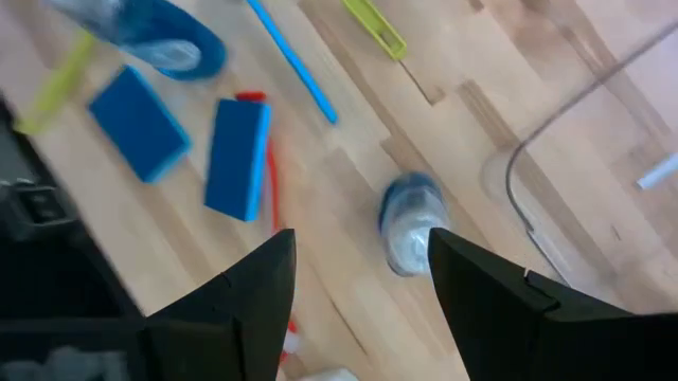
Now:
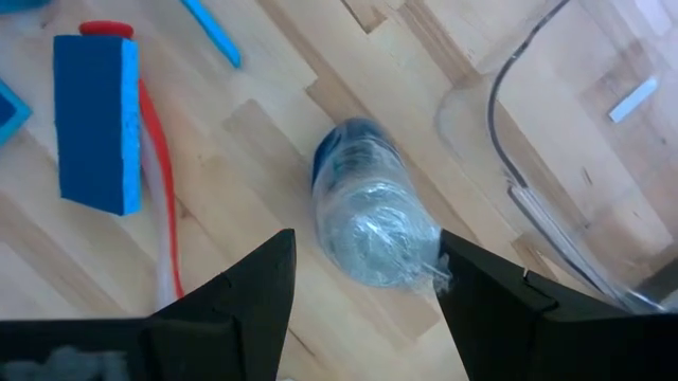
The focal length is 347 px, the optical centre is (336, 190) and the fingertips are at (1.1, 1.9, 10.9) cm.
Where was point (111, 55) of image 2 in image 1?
[253, 114]
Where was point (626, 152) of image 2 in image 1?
[654, 216]
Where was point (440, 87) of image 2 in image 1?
[486, 149]
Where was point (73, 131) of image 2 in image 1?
[221, 162]
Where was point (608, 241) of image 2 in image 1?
[636, 292]
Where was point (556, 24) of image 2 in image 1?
[586, 105]
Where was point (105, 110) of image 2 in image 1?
[245, 150]
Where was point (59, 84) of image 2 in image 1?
[217, 130]
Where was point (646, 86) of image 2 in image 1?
[671, 162]
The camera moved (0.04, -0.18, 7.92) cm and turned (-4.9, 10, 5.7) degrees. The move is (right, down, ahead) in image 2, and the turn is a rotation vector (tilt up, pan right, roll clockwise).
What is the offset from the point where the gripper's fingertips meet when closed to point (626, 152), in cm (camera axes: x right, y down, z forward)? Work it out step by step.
Same point in image 1: (654, 216)
Lens distortion: small
Without the rotation = (654, 216) rotated by (4.9, -10, -5.7) degrees = (557, 160)
Disparity in x = 557 - 626 = -69 px
Pixels from centre = 557 - 336 = 221 px
Depth = (focal length * move right - pixels from centre * move ahead) / disparity = (347 * 0.04 - 221 * 7.92) / (-69) = (13.88 - 1750.32) / (-69) = -1736.44 / (-69) = 25.2 cm
Right of the camera ≈ 21.4 cm
Down from the camera ≈ -2.8 cm
From the fingertips = (right, down, depth) - fingertips = (21.4, -2.8, 25.2) - (1.1, 1.9, 10.9) = (20.3, -4.7, 14.3) cm
If I closed now, would that point be between the fingertips? no
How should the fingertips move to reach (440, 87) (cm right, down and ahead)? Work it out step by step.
Same point in image 1: (486, 149)
Lens distortion: small
Without the rotation = (486, 149) rotated by (4.9, -10, -5.7) degrees = (414, 110)
Disparity in x = 414 - 440 = -26 px
Pixels from centre = 414 - 336 = 78 px
Depth = (focal length * move right - pixels from centre * move ahead) / disparity = (347 * 0.04 - 78 * 7.92) / (-26) = (13.88 - 617.76) / (-26) = -603.88 / (-26) = 23.2 cm
Right of the camera = (x - centre x) * depth / focal length = (440 - 336) * 23.2 / 347 = 7.0 cm
Down from the camera = (y - centre y) * depth / focal length = (87 - 190) * 23.2 / 347 = -6.9 cm
From the fingertips = (right, down, depth) - fingertips = (7.0, -6.9, 23.2) - (1.1, 1.9, 10.9) = (5.9, -8.8, 12.3) cm
If I closed now, would that point be between the fingertips? no
